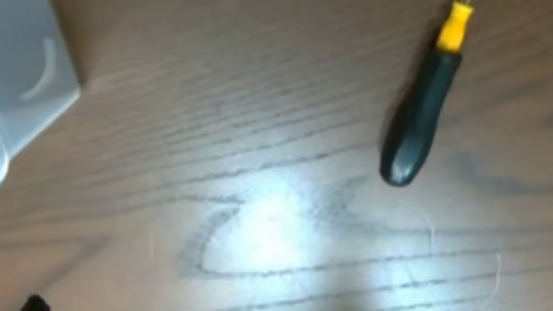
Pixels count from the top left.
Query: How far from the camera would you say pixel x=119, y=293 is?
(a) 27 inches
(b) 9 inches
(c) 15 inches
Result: (c)
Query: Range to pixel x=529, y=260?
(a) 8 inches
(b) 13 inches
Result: (b)
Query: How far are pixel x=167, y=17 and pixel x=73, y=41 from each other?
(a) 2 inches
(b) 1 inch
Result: (a)
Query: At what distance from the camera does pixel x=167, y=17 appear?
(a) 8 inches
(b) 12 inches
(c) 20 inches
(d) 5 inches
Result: (b)
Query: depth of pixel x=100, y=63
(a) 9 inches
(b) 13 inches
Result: (b)
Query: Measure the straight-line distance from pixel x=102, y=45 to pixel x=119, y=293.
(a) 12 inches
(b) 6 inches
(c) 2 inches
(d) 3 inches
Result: (b)
